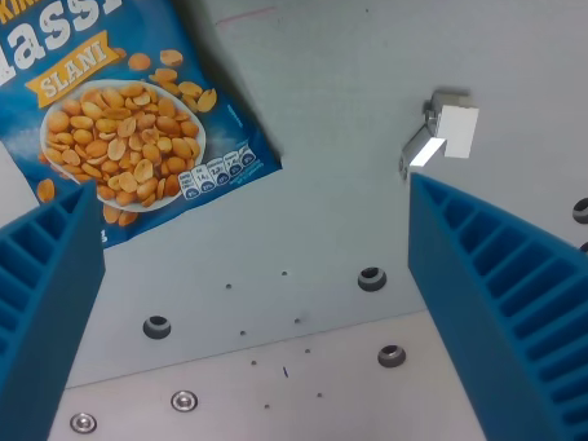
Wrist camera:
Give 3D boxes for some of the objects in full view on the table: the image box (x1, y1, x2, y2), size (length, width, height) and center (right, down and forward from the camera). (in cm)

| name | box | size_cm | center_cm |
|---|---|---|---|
| small white metal bracket | [399, 92, 478, 181] | [5.4, 2.9, 2.0] | [8.0, -4.6, 43.8] |

